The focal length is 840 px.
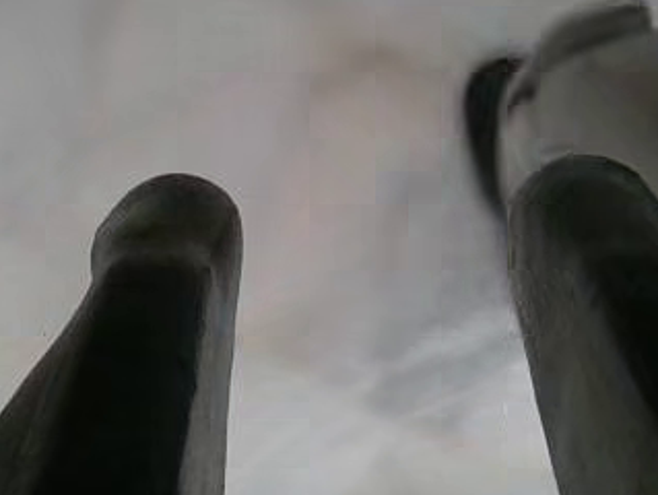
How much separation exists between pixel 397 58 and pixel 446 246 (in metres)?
0.134

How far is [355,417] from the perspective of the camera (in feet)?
2.039

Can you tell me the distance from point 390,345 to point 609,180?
1.705 feet

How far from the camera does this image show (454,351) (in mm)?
605

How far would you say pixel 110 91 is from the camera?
22.74 inches

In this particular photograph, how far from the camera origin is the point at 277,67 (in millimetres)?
567

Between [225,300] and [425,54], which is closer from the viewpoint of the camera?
[225,300]

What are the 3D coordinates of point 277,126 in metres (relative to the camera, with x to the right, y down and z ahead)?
(-0.036, -0.084, 0.577)

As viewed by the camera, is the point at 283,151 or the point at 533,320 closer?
the point at 533,320

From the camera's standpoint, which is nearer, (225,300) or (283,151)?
(225,300)

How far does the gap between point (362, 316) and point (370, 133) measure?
13.0 centimetres

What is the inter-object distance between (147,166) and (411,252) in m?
0.194

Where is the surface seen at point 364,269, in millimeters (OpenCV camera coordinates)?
(24, 14, 596)

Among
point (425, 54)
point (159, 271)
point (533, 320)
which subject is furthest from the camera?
point (425, 54)

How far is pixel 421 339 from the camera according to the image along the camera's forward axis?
0.604m

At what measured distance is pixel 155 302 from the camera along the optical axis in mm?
73

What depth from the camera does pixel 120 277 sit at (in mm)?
76

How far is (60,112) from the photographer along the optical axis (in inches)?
22.94

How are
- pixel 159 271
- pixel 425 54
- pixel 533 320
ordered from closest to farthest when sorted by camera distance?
pixel 159 271, pixel 533 320, pixel 425 54

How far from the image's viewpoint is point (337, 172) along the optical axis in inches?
22.89

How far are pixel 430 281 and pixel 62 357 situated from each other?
53.4 cm

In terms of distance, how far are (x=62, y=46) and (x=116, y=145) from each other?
0.256 feet

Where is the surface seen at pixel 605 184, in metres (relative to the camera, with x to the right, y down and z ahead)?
(0.030, -0.007, 0.092)
